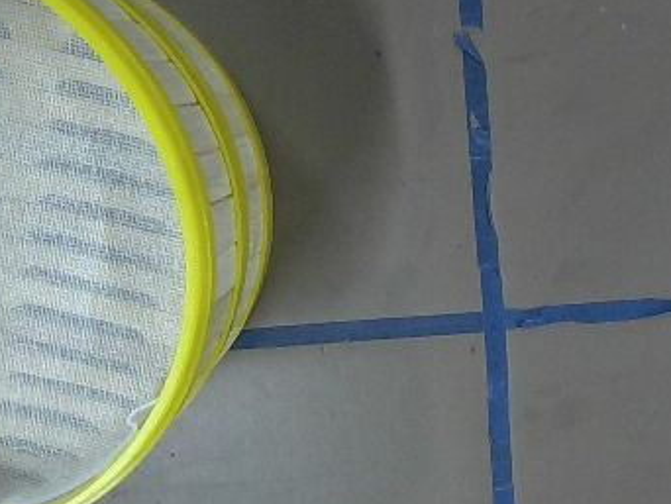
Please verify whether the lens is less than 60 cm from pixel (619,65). yep
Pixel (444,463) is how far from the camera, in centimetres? 44.1 cm
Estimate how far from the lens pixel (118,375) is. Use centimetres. 35.5 cm
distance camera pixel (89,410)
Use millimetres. 358 mm
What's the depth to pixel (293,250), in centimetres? 43.1 cm
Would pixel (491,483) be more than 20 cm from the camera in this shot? yep
